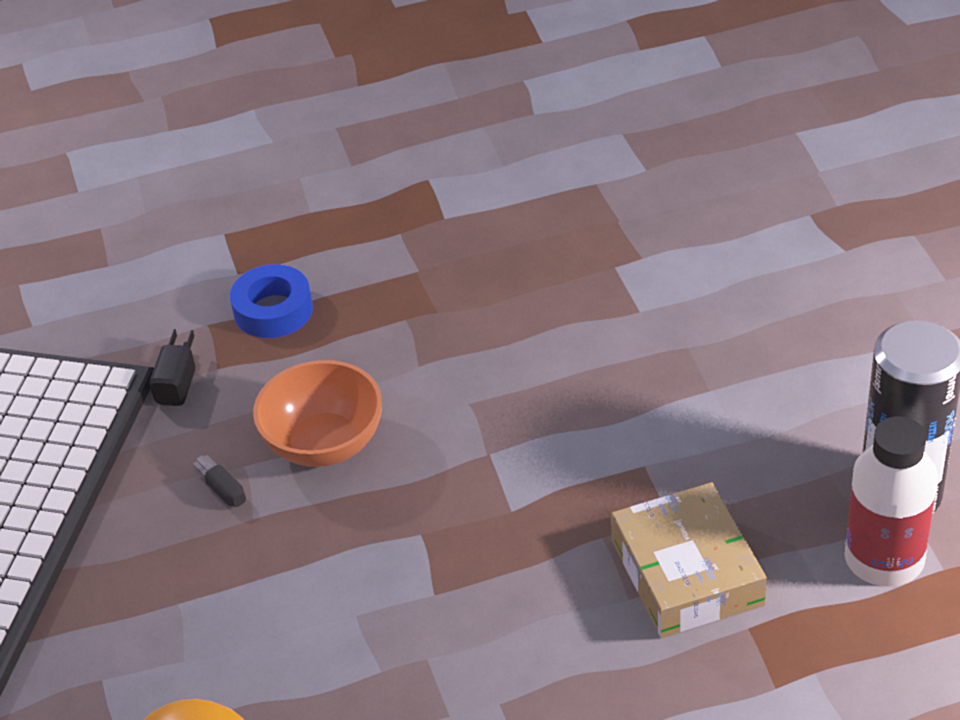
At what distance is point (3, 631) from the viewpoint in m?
1.177

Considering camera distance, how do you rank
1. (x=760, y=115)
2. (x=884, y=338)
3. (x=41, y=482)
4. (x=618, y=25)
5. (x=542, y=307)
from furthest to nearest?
(x=618, y=25)
(x=760, y=115)
(x=542, y=307)
(x=41, y=482)
(x=884, y=338)

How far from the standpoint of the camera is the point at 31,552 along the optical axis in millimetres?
1221

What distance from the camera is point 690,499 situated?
120.1 cm

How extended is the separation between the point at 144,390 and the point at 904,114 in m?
0.630

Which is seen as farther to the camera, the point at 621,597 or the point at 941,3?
the point at 941,3

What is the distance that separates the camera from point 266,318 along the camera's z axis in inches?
53.46

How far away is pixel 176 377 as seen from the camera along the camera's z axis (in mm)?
1312

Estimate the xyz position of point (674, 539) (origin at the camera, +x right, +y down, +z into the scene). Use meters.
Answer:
(0.120, 0.111, 1.179)

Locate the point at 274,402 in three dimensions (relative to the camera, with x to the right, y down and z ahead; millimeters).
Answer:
(-139, 29, 1295)

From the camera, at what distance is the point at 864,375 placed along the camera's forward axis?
1.306 meters

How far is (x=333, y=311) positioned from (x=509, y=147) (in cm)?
22.0

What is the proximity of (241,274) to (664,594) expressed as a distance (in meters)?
0.445

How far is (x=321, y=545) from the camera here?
123.1cm

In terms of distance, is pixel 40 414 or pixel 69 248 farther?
pixel 69 248

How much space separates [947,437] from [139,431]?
0.539 meters

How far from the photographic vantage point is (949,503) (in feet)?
4.008
